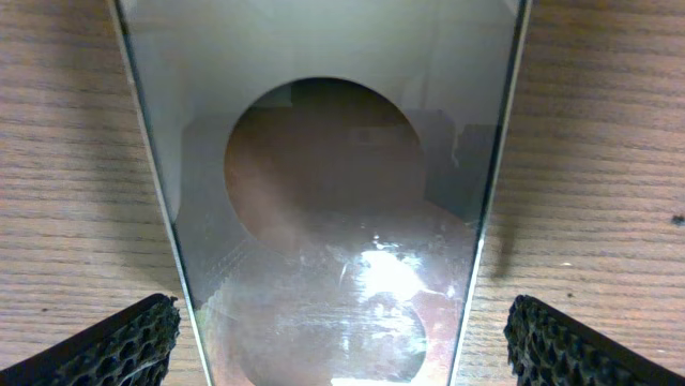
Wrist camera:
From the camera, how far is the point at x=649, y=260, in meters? That's 0.104 meters.
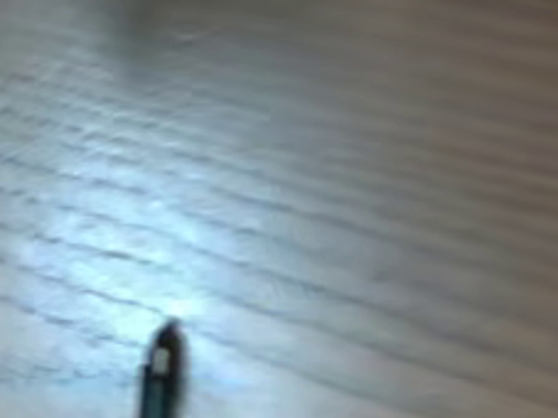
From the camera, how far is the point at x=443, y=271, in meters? That's 0.172 meters.
